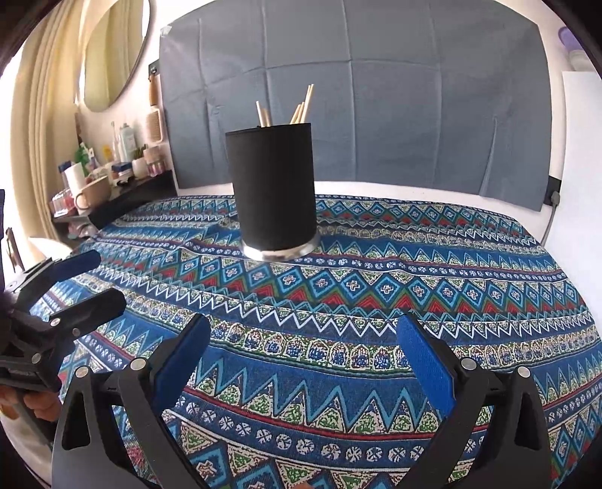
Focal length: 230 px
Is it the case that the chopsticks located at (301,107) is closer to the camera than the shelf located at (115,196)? yes
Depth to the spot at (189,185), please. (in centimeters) 68.8 cm
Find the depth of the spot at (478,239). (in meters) 0.308 m
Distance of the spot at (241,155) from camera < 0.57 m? yes
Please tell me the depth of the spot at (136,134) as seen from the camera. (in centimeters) 61.6 cm
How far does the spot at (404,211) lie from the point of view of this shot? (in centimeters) 40.1 cm
